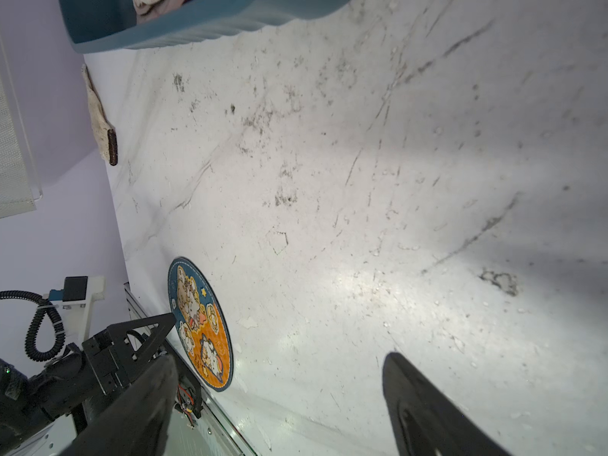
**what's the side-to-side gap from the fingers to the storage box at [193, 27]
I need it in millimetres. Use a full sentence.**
Taken left-right from the claw, the storage box at [193, 27] is located 38 mm left.

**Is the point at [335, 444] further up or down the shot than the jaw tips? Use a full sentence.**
In the shot, the point at [335, 444] appears further down.

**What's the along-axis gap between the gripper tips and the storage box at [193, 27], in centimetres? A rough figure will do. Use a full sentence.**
Along where the gripper points, the separation between its tips and the storage box at [193, 27] is 7 cm.

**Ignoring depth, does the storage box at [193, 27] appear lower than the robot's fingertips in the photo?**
No.

